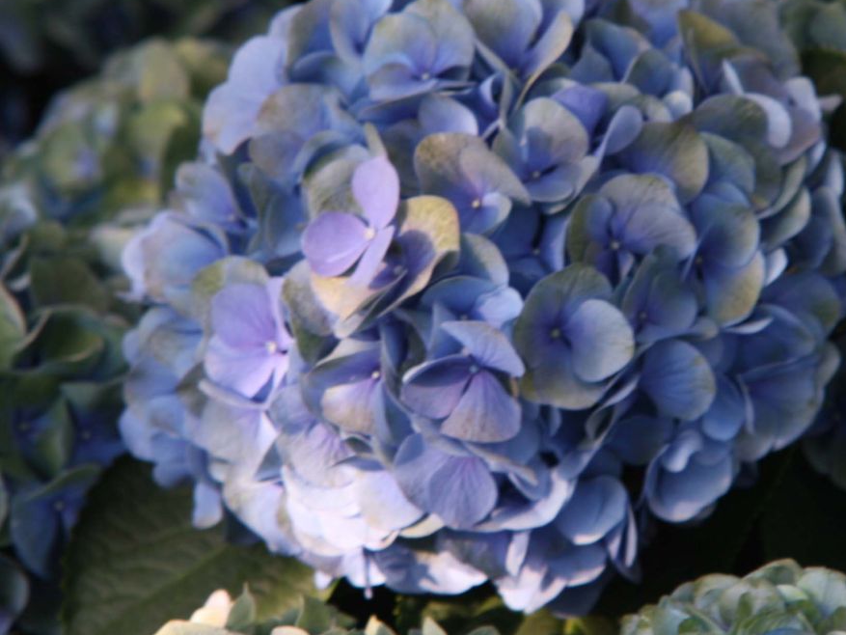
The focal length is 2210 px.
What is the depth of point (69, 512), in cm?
58.9
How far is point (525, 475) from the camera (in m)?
0.50
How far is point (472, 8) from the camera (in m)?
0.54
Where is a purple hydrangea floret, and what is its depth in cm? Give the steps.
Position in the image: (493, 267)
Endpoints: (137, 455), (829, 99)
Apparent size = sqrt((829 - 137)^2 + (455 - 99)^2) = 778 px
Actual size: about 18.5 cm
Distance = focal length * actual size / apparent size = 2210 * 18.5 / 778 = 52.6 cm
